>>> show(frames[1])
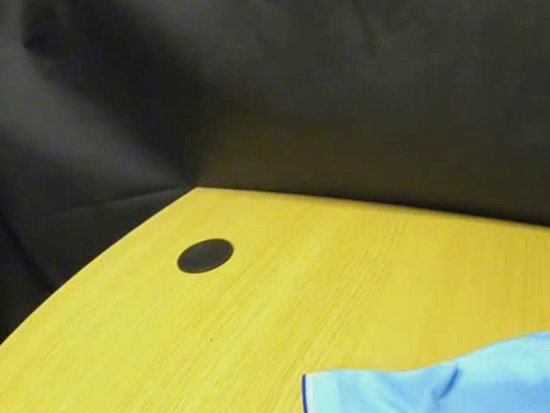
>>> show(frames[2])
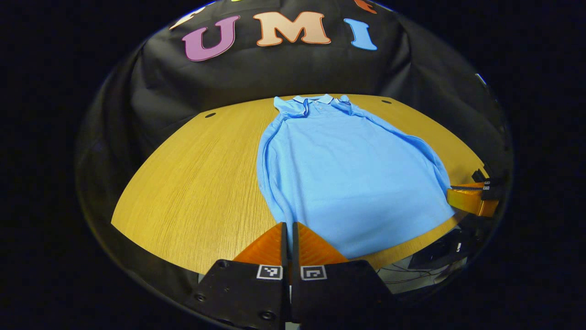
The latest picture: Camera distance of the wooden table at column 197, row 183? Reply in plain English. Roughly 21.5cm.
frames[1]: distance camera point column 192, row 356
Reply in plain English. Its depth is about 23.0cm.
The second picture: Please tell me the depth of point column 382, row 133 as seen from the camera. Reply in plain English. Depth: 28.4cm.
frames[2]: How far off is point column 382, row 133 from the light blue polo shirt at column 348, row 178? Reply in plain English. About 19.1cm.
